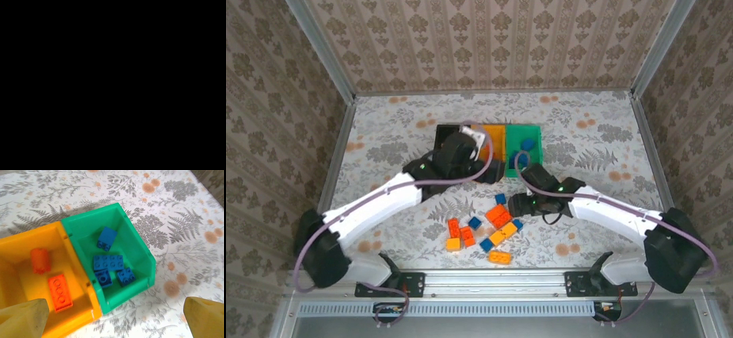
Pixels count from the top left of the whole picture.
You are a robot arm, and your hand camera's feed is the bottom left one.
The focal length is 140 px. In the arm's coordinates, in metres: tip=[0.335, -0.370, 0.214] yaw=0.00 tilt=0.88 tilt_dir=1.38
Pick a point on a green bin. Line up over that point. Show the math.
Green bin: pixel (140, 245)
Spot straight below the gripper: (96, 308)
Offset right in the picture: about 0.074 m
Offset up in the picture: about 0.110 m
Picture right, in the arm's axes = (cos(yaw), sin(yaw)) = (cos(0.00), sin(0.00)) = (1.000, 0.000)
Picture up, in the arm's axes = (-sin(yaw), cos(yaw)) = (0.000, 1.000)
Move = offset right * picture right + offset up * picture up = 0.074 * (1.000, 0.000) + 0.110 * (0.000, 1.000) = (0.074, 0.110) m
Goal = tip + move = (0.335, -0.370) + (0.074, 0.110) = (0.409, -0.260) m
Length of the move = sqrt(0.074^2 + 0.110^2) = 0.133 m
Lined up already (within 0.02 m)? 0.133 >= 0.02, so no
